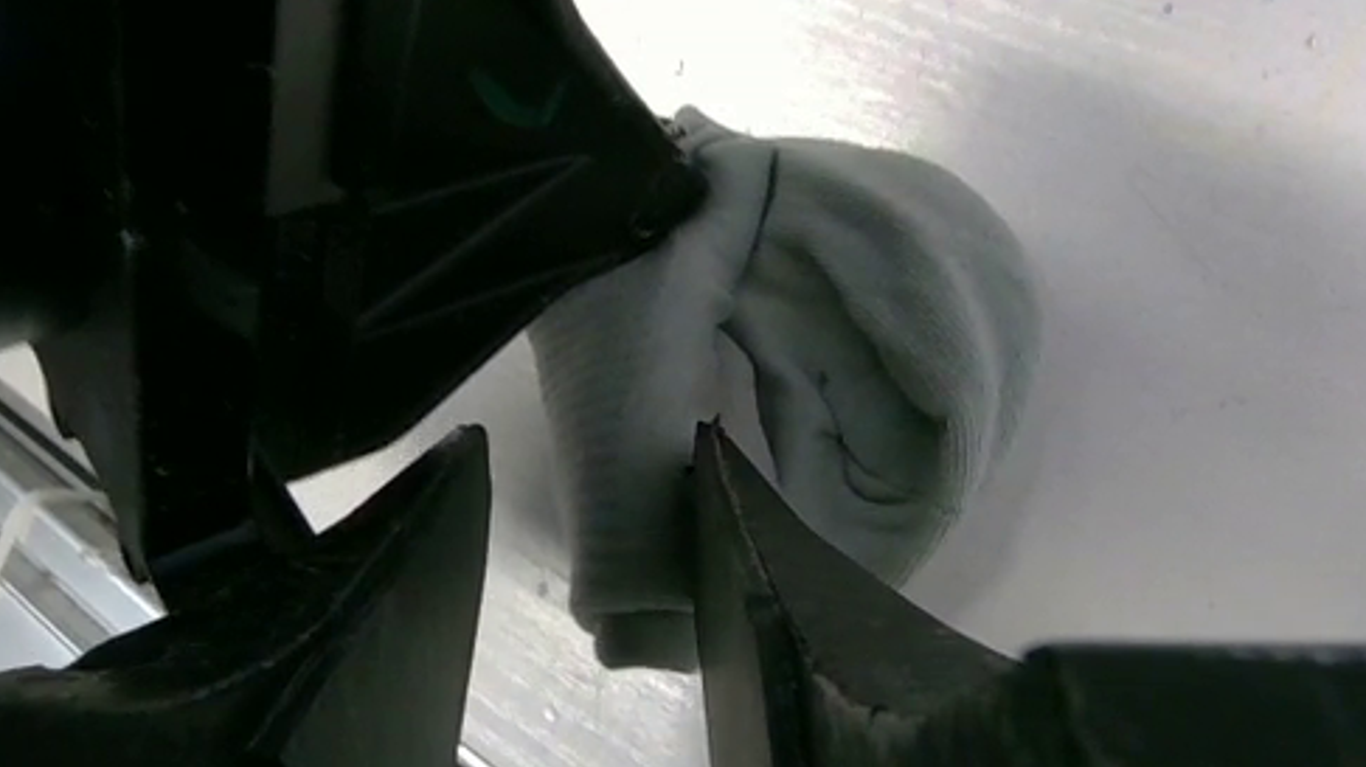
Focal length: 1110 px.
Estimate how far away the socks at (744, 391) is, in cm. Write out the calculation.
Actual span ≈ 6.4 cm
Edges: (604, 275), (935, 549)
Span in pixels = √((935 - 604)² + (549 - 275)²) = 430 px
Distance = focal length × actual span / span in pixels = 1110 × 6.4 / 430 = 16.5 cm
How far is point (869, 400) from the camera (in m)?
0.164
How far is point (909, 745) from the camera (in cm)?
4.2
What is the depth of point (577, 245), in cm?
15.8
